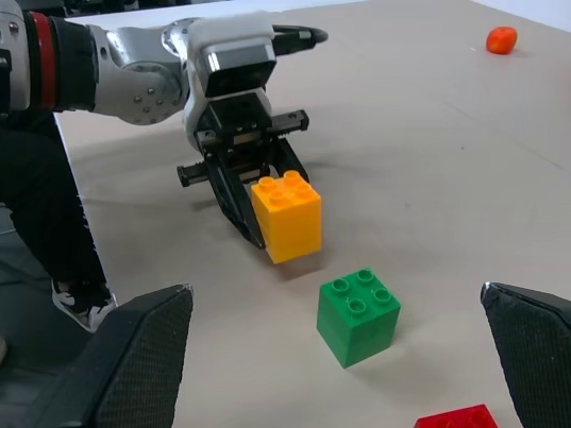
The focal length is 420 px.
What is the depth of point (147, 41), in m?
0.287
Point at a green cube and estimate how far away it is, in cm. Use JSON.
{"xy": [358, 312], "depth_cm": 20.4}
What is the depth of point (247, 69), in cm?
24.3
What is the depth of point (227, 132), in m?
0.268
